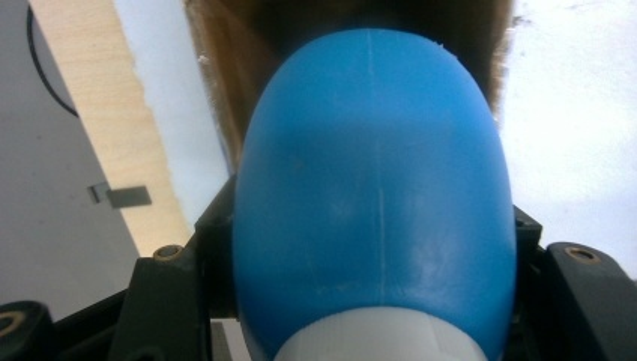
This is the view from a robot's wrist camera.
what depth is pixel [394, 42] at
7.6 centimeters
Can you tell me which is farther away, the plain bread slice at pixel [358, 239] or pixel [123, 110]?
Not in this picture
